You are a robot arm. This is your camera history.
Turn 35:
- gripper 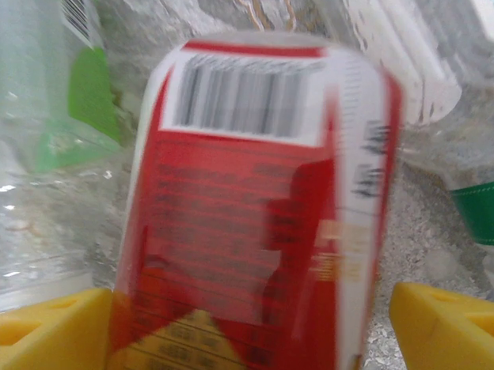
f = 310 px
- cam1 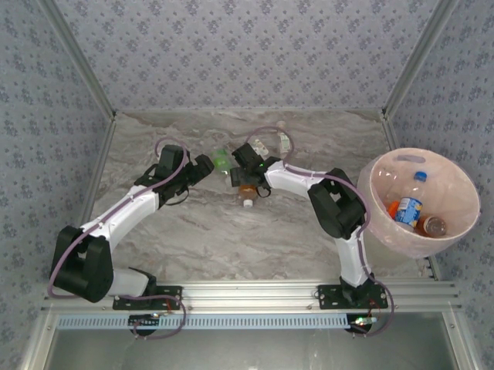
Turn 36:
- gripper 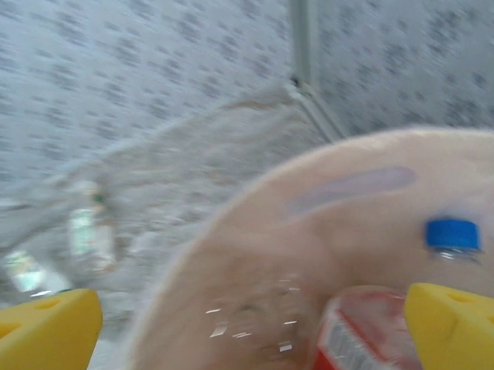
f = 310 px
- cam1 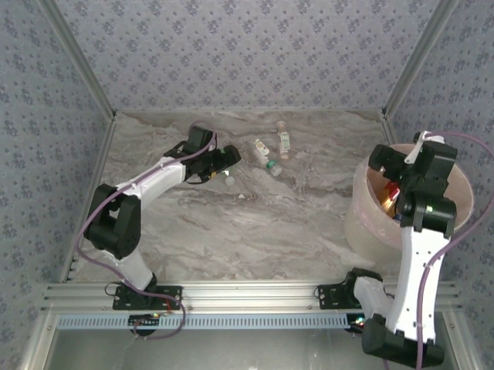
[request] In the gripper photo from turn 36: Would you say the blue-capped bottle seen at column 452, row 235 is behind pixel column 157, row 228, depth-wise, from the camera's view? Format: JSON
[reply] {"estimate": false}
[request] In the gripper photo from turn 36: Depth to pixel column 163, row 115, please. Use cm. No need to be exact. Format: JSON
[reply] {"estimate_cm": 65}
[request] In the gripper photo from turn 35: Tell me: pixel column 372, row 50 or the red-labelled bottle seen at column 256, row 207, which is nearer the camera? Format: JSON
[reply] {"estimate": "red-labelled bottle seen at column 256, row 207"}
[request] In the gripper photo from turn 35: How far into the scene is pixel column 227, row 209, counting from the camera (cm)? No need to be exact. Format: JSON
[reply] {"estimate_cm": 7}
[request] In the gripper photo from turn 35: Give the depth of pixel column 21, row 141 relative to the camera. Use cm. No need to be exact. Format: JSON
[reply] {"estimate_cm": 8}
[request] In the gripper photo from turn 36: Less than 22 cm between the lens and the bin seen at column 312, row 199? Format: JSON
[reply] {"estimate": true}
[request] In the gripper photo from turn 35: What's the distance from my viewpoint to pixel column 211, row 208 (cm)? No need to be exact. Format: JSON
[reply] {"estimate_cm": 7}
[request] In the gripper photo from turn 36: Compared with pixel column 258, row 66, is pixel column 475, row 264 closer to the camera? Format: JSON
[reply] {"estimate": true}
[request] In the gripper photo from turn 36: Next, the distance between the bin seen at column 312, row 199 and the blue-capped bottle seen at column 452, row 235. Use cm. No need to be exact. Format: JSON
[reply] {"estimate_cm": 10}
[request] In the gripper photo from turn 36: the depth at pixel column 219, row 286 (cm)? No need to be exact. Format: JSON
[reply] {"estimate_cm": 16}
